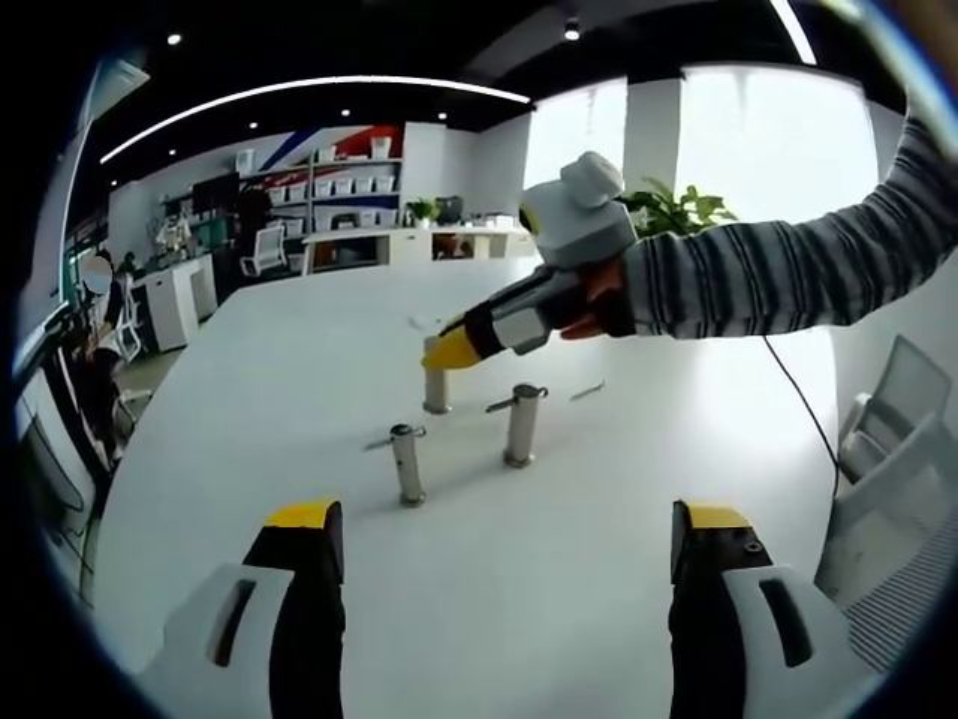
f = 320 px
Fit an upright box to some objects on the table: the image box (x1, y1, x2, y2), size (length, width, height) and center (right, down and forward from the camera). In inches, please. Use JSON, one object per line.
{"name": "metal cylinder", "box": [391, 424, 425, 506], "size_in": [0.6, 0.4, 2.5], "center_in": [-1.7, 2.8, 7.4]}

